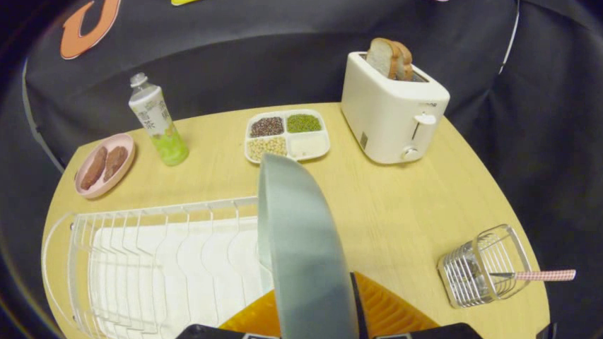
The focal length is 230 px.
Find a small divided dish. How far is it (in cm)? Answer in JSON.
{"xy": [305, 145], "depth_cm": 43.7}
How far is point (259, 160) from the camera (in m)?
0.408
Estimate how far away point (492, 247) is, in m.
0.325
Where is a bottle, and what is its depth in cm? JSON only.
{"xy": [163, 142], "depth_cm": 33.5}
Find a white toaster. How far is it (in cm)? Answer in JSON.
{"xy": [392, 108], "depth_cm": 31.4}
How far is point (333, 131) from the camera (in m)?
0.497
